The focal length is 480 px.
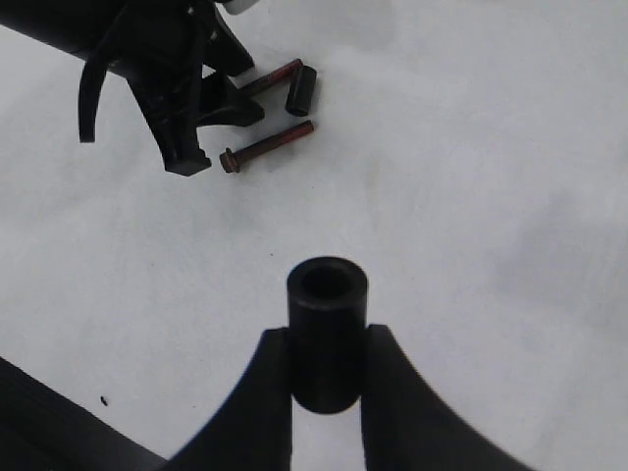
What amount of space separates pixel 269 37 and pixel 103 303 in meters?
0.244

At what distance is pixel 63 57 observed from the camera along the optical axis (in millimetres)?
422

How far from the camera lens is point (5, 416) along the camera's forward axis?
37.4 cm

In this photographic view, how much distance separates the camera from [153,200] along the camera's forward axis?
0.381 meters

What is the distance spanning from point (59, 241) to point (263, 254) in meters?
0.171

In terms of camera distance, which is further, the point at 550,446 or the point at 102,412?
the point at 102,412

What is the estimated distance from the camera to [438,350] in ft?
1.055

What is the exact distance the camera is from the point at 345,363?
10.6cm

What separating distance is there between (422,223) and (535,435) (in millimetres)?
149

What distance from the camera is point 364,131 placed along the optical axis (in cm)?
35.8

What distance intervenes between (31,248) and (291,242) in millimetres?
217

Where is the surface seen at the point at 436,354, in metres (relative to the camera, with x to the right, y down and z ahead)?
(0.077, 0.092, 0.322)

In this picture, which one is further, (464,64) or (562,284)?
(464,64)

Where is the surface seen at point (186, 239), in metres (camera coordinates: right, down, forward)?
(-0.102, 0.019, 0.370)

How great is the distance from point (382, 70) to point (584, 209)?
17.0 cm

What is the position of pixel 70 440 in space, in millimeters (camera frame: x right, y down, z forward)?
(-185, 166, 362)

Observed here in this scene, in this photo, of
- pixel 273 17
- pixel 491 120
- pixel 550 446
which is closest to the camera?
pixel 550 446

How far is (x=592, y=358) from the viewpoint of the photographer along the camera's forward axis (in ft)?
0.996

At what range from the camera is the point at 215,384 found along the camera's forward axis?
1.138 feet

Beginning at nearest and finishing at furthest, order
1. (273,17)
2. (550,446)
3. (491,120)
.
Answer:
(550,446), (491,120), (273,17)

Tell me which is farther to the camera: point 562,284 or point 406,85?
point 406,85

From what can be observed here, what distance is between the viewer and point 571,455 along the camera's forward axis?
29.6 centimetres

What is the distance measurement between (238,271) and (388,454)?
294 mm
